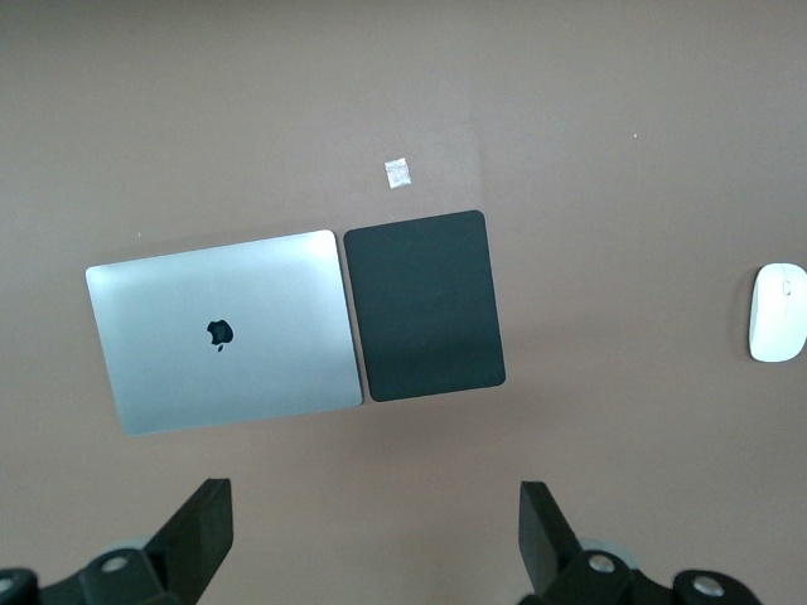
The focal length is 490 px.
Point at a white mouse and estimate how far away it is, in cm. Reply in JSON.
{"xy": [777, 334], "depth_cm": 55.2}
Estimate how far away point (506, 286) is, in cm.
56.2
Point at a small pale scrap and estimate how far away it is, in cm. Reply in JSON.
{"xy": [399, 177], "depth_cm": 54.9}
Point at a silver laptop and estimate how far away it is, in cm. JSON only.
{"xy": [228, 333], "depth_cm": 57.4}
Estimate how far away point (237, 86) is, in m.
0.543
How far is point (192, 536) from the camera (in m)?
0.124
